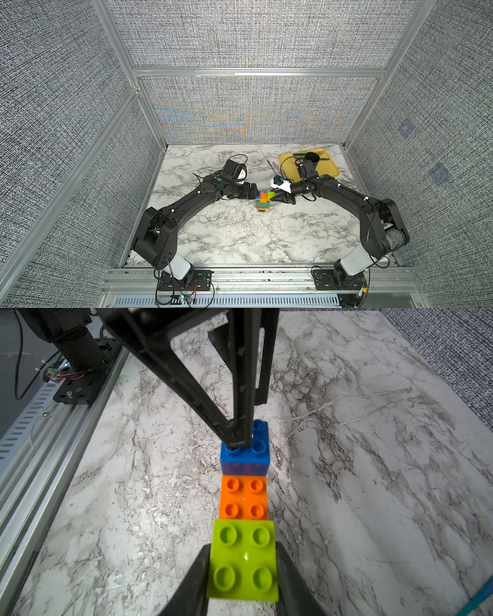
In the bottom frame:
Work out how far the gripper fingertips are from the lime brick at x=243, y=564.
0.014 m

